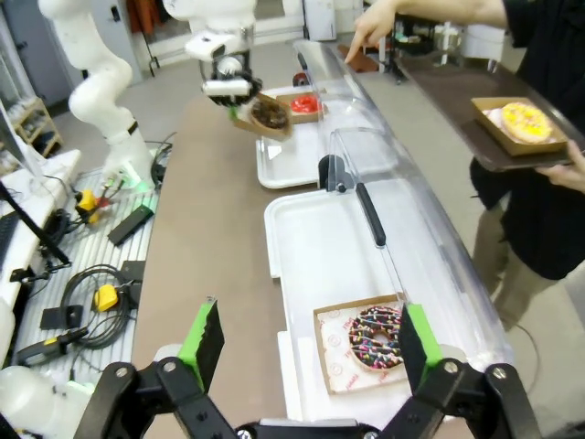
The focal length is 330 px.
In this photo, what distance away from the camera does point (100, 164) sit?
8.297 feet

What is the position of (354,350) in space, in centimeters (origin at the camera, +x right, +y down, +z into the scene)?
(8.3, 16.9, 42.5)

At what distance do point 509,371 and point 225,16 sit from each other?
584mm

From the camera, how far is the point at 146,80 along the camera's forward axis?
3.621m

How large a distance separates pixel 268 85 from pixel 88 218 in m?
2.467

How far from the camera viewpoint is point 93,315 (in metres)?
0.702

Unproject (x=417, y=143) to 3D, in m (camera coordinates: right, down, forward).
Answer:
(0.888, -0.595, 2.209)

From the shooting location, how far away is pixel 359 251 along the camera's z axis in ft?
1.879

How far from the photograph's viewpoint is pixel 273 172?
734 mm

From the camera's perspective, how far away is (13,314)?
2.265 feet

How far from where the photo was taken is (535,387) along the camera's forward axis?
1.074m

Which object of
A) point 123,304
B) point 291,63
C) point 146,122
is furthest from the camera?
point 291,63

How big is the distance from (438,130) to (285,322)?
7.516 ft

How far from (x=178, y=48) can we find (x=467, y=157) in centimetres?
373.2

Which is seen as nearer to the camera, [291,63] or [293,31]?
[291,63]

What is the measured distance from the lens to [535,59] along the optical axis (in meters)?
0.436

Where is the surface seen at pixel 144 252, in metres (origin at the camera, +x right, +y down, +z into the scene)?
(-0.397, 0.071, 0.826)

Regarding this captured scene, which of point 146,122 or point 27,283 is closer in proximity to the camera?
point 27,283

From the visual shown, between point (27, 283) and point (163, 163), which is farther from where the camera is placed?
point (163, 163)

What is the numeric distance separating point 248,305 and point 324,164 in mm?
307

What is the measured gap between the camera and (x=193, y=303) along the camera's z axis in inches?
21.53

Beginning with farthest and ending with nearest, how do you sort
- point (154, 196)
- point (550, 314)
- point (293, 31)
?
point (293, 31), point (550, 314), point (154, 196)

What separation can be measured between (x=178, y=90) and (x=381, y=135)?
329.9 centimetres
